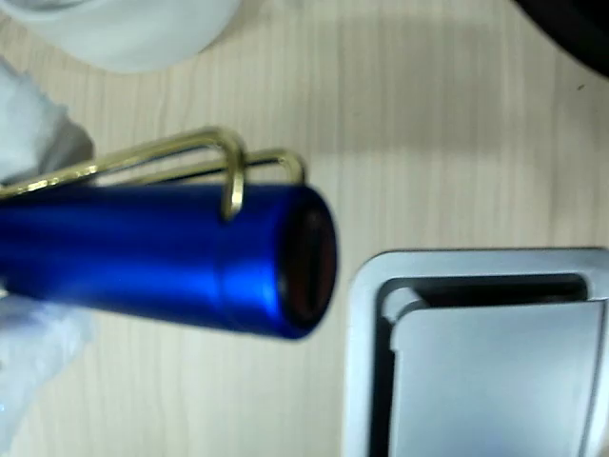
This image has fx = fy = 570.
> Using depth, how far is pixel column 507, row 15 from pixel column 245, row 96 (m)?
Approximately 0.103 meters.
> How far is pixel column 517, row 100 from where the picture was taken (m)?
Approximately 0.185 meters.
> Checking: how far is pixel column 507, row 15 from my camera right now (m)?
Approximately 0.188 meters.
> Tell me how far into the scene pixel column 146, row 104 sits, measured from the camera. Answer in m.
Approximately 0.198 meters.
